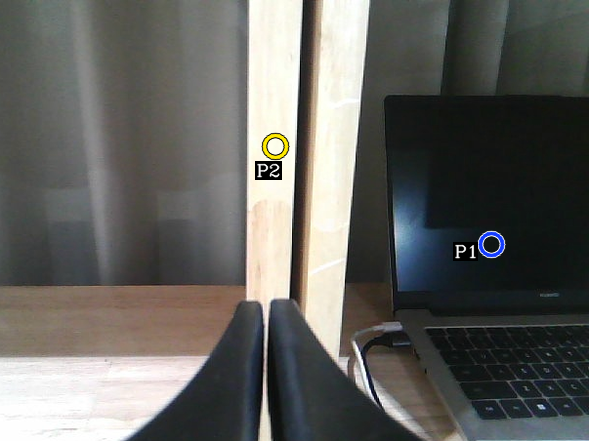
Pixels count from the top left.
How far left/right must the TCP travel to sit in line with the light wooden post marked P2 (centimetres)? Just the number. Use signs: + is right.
0.6

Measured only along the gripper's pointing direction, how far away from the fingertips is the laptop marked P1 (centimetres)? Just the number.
31.4

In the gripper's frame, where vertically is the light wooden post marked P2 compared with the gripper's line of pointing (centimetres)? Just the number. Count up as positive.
2.2

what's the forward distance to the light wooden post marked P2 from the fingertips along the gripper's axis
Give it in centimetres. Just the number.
10.0

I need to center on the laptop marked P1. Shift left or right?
right

